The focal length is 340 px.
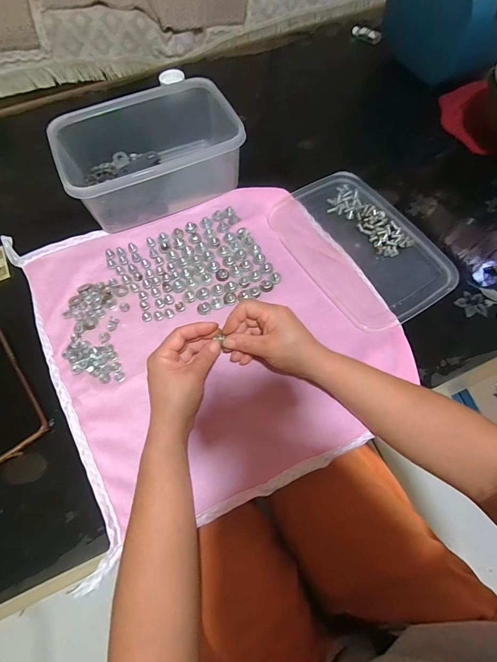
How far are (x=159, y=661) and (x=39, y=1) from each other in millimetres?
1304

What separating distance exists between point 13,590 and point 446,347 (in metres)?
0.52

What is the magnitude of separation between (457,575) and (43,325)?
22.09 inches

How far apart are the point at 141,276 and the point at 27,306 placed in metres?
0.15

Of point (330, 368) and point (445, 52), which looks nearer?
point (330, 368)

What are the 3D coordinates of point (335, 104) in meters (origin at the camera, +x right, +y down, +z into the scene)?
(0.205, -0.533, 0.791)

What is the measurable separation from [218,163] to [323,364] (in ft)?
1.08

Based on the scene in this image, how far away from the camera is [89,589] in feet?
1.03

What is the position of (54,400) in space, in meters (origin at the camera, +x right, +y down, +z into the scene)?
(-0.223, 0.079, 0.387)

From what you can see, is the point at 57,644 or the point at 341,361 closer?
the point at 341,361

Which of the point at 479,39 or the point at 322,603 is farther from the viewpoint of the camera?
the point at 479,39

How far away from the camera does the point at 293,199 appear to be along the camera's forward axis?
1.625 ft

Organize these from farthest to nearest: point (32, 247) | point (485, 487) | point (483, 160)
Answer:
point (483, 160)
point (32, 247)
point (485, 487)

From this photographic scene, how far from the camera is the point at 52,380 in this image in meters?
0.40

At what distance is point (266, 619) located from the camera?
351 mm

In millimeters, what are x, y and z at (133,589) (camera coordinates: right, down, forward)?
(-93, 210, 273)

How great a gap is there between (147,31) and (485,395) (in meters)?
1.30

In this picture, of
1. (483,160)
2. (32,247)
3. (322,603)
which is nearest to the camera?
(322,603)

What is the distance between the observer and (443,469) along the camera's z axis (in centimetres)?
32.5

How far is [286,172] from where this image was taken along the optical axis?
0.79 m

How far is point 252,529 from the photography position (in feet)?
1.30

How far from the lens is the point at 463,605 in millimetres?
345

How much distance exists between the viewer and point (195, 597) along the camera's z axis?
0.940ft
